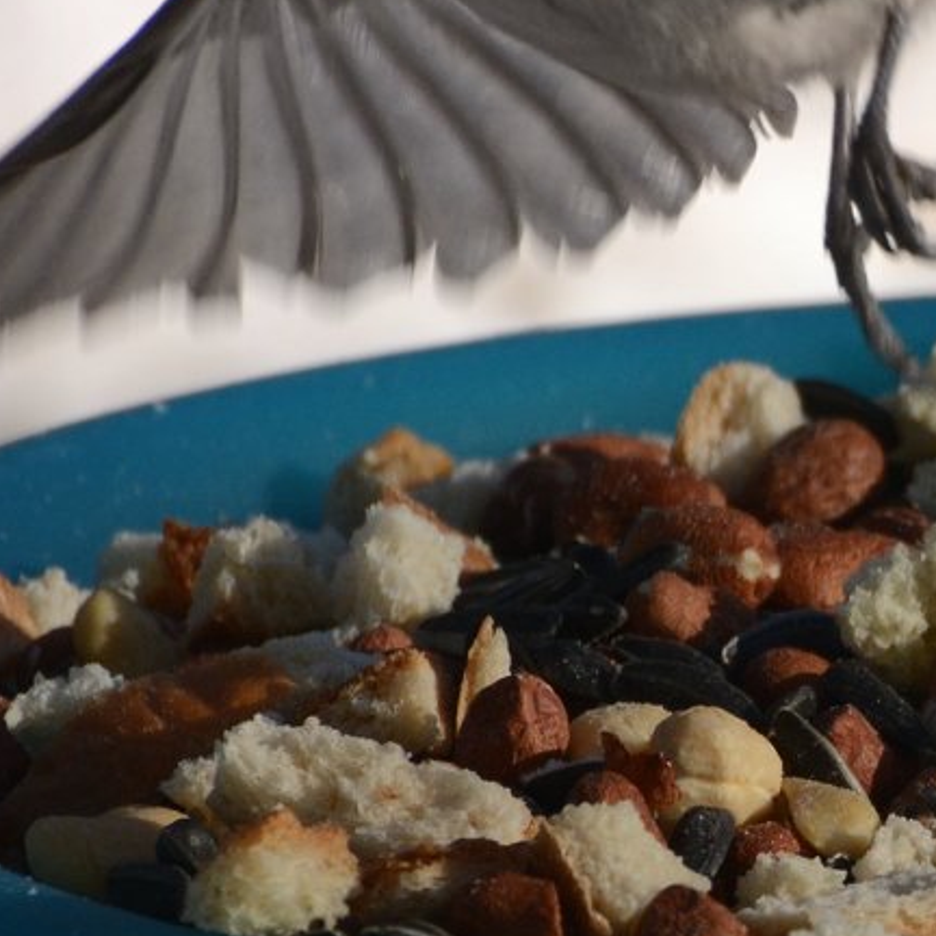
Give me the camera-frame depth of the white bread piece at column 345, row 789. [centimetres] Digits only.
36.8
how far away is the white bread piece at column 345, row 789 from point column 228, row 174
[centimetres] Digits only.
6.4
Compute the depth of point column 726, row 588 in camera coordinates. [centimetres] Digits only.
41.7
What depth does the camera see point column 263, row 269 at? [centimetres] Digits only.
40.7
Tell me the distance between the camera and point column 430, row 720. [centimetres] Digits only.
38.4
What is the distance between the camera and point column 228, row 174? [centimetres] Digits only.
41.4
